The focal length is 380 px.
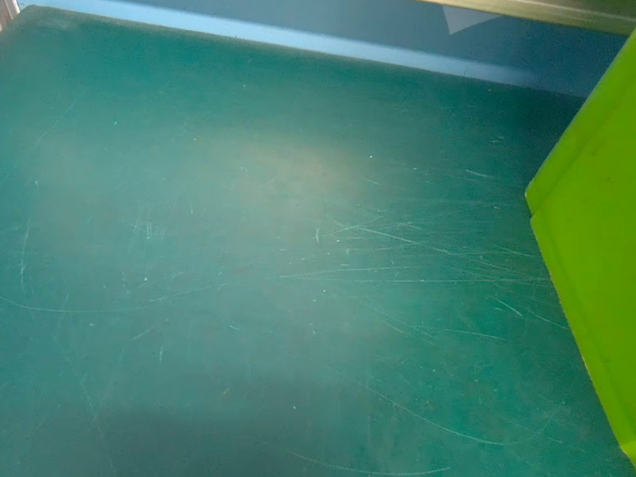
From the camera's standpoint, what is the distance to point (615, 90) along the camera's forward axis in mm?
221

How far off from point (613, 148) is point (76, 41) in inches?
14.79

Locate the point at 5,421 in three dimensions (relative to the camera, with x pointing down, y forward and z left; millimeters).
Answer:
(68, 130, 125)

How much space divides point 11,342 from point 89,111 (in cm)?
16.8

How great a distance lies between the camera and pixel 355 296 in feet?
0.672

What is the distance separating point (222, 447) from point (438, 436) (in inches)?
3.72

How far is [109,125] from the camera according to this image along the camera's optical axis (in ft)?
0.836

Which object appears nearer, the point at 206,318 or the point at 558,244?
the point at 206,318

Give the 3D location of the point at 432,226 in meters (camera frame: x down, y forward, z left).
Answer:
(-0.005, 0.252, -0.070)

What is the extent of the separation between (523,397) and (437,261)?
79 mm

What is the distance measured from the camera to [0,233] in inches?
7.24

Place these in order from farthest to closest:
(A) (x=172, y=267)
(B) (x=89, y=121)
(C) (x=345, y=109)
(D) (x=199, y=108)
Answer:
(C) (x=345, y=109)
(D) (x=199, y=108)
(B) (x=89, y=121)
(A) (x=172, y=267)

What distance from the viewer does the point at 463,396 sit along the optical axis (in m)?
0.183

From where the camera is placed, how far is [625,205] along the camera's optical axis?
0.668ft

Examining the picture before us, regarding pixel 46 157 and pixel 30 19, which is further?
pixel 30 19

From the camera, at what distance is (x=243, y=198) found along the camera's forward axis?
0.234 m

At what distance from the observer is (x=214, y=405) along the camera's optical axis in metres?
0.153

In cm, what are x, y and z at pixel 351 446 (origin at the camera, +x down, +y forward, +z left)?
(8.3, 15.6, -1.4)

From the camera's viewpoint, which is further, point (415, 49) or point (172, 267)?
point (415, 49)

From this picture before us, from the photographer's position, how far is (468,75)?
0.392 metres

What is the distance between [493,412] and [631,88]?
159 millimetres

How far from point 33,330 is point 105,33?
270mm

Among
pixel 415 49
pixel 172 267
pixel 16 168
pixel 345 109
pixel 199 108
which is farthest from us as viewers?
pixel 415 49
